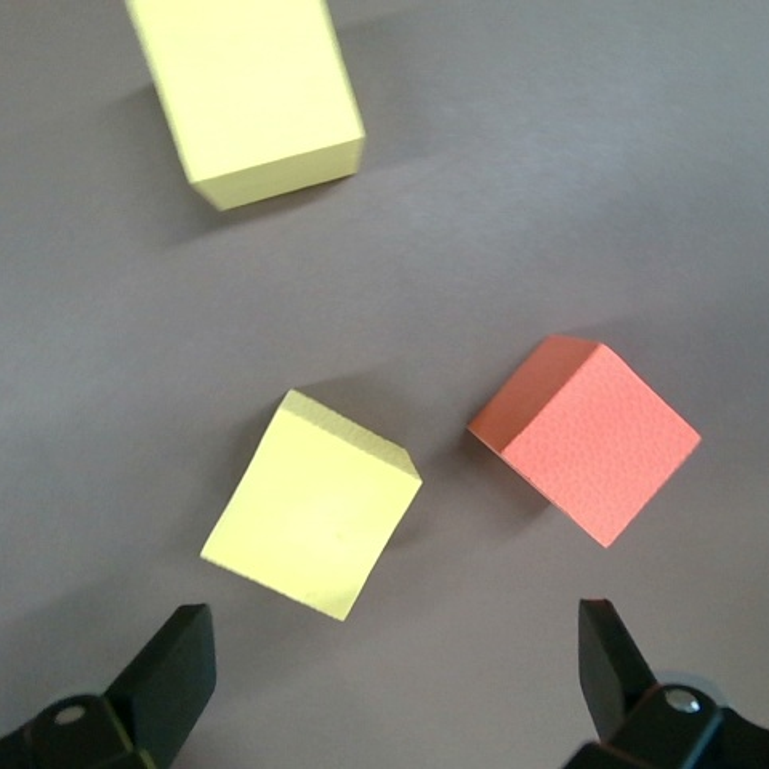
Q1. In a horizontally flipped copy of this photo, is the pink block at (574,420) to the left or right of the yellow block at (253,88)?
A1. left

Q2. Working right-to-left across the frame, which of the yellow block at (253,88) and the pink block at (574,420) gets handled last, the pink block at (574,420) or the yellow block at (253,88)?
A2. the yellow block

Q3. If you index the photo as a matrix with rows counted from the top, does the pink block at (574,420) sit in a later row than the yellow block at (253,88)?
A3. yes

Q4. If someone viewed this photo upside down, would the yellow block at (253,88) look higher than the pink block at (574,420) to them?
A4. no

